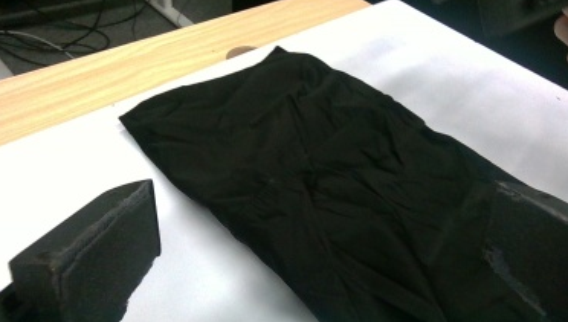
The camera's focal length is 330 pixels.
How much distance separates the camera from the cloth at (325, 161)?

Looks like 21.9 cm.

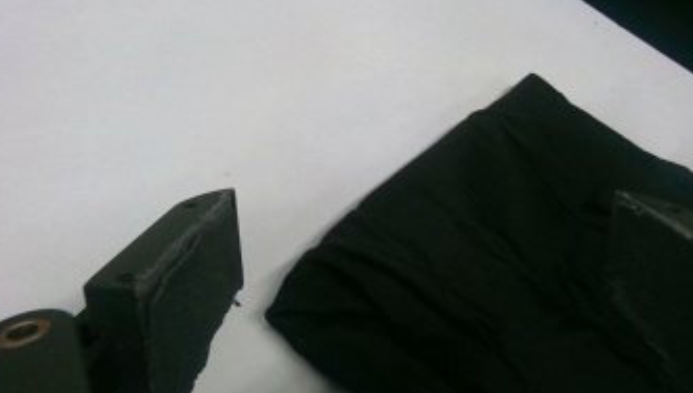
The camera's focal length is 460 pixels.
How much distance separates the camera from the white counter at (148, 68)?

Looks like 20.1 cm.

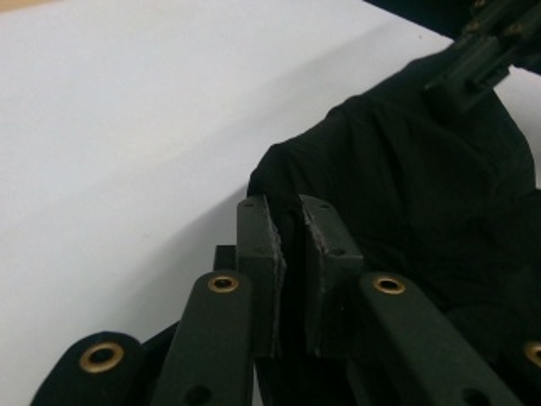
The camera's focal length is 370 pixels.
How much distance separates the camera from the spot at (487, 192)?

Looks like 20.2 cm.

